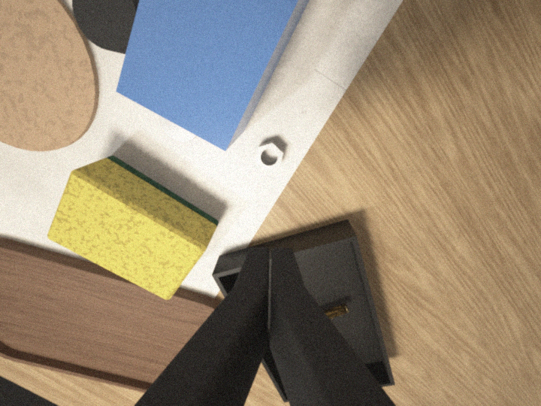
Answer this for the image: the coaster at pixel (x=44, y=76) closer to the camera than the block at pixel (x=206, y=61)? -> no
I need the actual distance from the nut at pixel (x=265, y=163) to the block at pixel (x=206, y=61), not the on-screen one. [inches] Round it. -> 3 inches
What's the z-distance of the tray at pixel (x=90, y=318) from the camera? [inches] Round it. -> 9 inches
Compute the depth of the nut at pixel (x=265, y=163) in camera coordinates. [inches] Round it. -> 6 inches
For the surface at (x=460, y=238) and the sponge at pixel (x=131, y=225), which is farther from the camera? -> the surface at (x=460, y=238)
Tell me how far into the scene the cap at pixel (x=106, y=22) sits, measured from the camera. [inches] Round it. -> 5 inches
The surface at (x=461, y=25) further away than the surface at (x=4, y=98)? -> no
